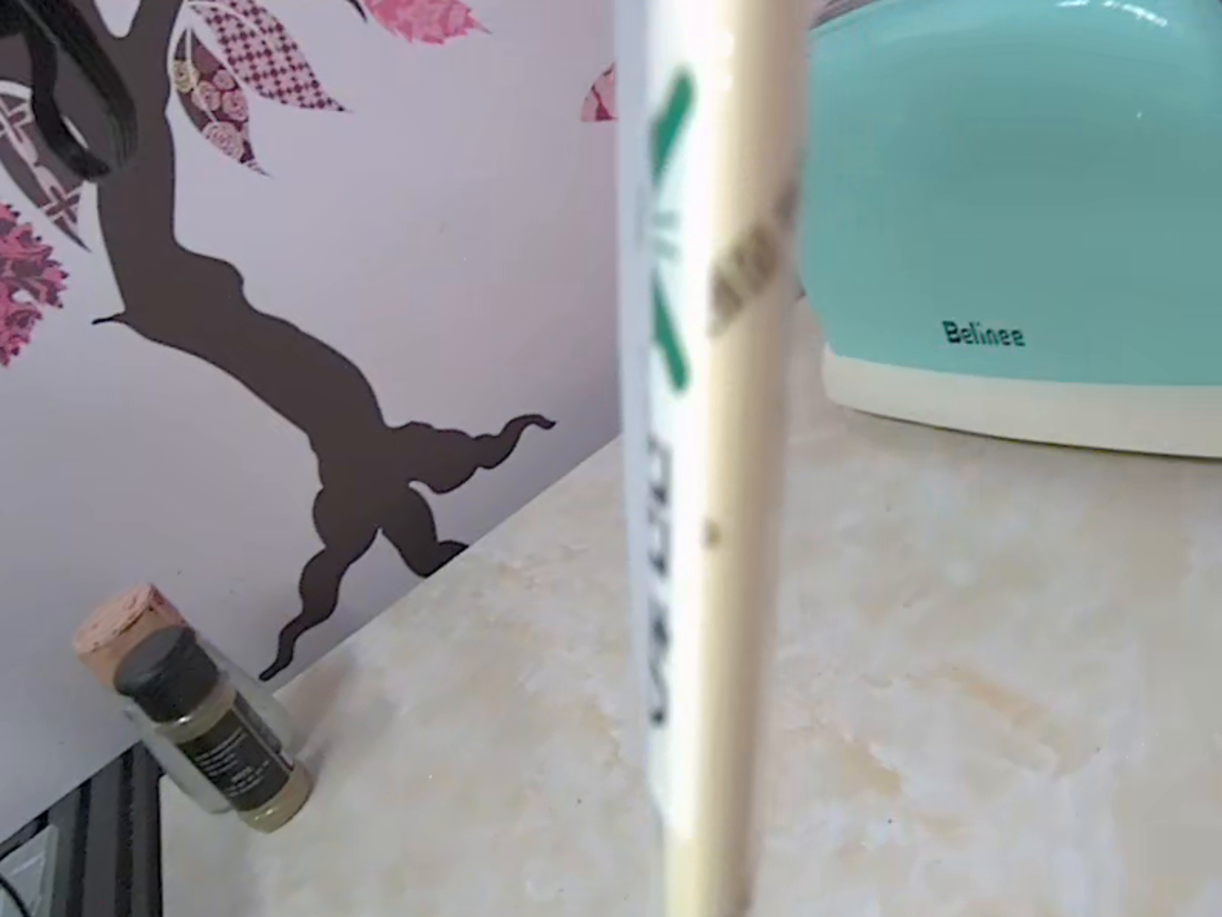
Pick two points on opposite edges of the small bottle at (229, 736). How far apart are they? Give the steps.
Actual size ≈ 11.1 cm
Opposite edges: (137, 644), (300, 806)
Size in the image = sqrt((300 - 137)^2 + (806 - 644)^2) = 230 px
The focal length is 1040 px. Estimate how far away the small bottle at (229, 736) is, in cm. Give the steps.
Depth = focal length * actual size / size in the image = 1040 * 11.1 / 230 = 50.2 cm
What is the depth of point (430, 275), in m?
0.673
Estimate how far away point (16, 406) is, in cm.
59.4
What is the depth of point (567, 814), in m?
0.449
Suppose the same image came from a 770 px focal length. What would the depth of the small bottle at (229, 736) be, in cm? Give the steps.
Depth = focal length * actual size / size in the image = 770 * 11.1 / 230 = 37.2 cm
